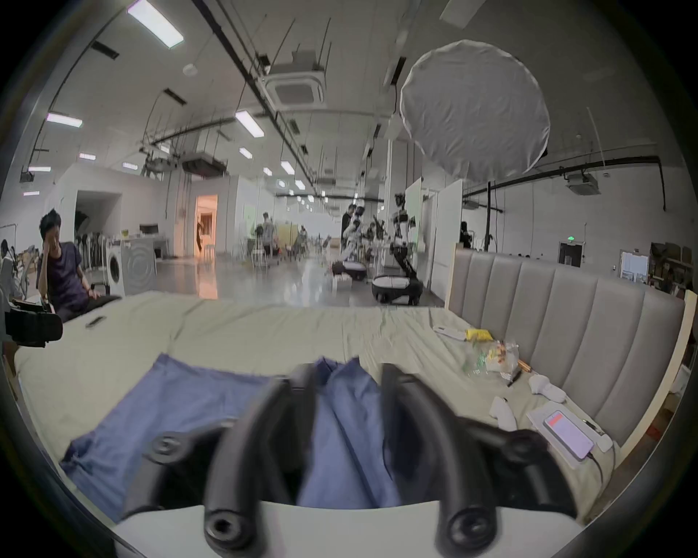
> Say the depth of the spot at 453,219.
Roughly 255.5 cm.
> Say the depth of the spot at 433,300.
Roughly 292.9 cm.
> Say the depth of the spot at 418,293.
Roughly 272.1 cm.
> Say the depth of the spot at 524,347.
Roughly 51.7 cm.
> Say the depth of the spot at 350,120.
Roughly 549.3 cm.
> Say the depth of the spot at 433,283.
Roughly 332.7 cm.
